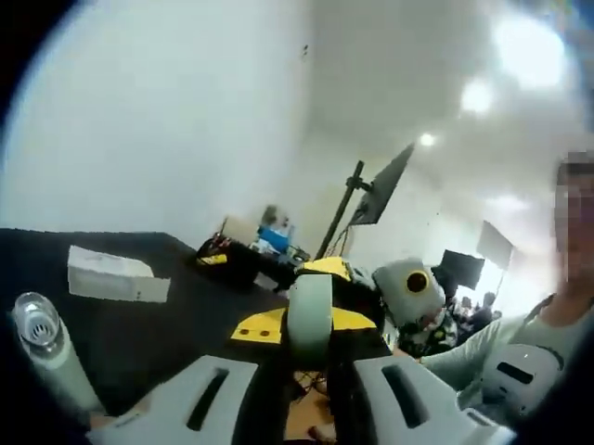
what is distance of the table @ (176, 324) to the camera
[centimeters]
Roughly 29.6 cm
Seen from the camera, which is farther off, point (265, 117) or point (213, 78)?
Point (265, 117)
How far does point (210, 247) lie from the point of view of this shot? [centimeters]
Roughly 67.3 cm
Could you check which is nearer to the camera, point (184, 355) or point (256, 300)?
Point (184, 355)
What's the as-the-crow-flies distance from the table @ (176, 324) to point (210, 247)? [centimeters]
Roughly 40.3 cm
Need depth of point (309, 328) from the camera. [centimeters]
Roughly 8.8 cm
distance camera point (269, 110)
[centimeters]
Roughly 120.7 cm
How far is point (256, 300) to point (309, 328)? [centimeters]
Roughly 56.8 cm
